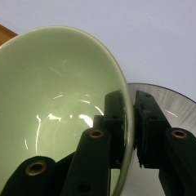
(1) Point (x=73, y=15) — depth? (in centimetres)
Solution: 29.9 centimetres.
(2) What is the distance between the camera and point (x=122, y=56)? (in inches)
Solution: 9.6 inches.
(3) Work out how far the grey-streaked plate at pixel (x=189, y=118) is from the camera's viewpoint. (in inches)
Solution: 6.8 inches.
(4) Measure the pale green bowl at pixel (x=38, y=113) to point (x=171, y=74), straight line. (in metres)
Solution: 0.165 metres.
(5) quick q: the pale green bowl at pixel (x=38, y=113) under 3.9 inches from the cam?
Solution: No.
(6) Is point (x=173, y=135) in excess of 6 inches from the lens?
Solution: No.
